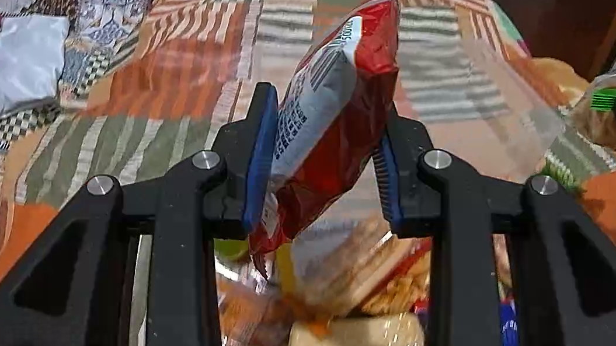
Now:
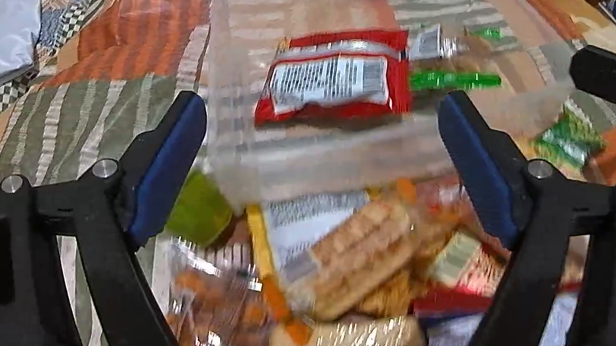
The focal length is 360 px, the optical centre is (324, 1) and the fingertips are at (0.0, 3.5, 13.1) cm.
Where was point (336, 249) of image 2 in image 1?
[344, 253]
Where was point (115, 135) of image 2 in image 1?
[153, 164]
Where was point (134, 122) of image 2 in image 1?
[170, 155]
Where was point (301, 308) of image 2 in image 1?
[318, 303]
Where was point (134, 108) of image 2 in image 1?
[172, 143]
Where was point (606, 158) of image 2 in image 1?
[585, 199]
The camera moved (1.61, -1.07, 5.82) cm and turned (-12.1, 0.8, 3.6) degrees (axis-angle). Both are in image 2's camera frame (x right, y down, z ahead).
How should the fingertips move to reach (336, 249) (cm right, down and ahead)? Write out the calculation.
In image 1: (344, 253)
Lens distortion: too large to triangulate
Estimated depth ≈ 14.8 cm
Right of the camera ≈ 0.6 cm
Down from the camera ≈ 12.3 cm
Offset = (right, down, depth) - fingertips = (0.6, 12.3, 14.8) - (0.0, 3.5, 13.1) = (0.6, 8.8, 1.7) cm
If I closed now, would that point be between the fingertips? no
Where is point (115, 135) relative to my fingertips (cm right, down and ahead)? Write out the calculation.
In image 1: (153, 164)
Lens distortion: too large to triangulate
Estimated depth ≈ 23.4 cm
Right of the camera ≈ -16.4 cm
Down from the camera ≈ 10.5 cm
Offset = (right, down, depth) - fingertips = (-16.4, 10.5, 23.4) - (0.0, 3.5, 13.1) = (-16.4, 7.0, 10.3) cm
If I closed now, would that point be between the fingertips? no
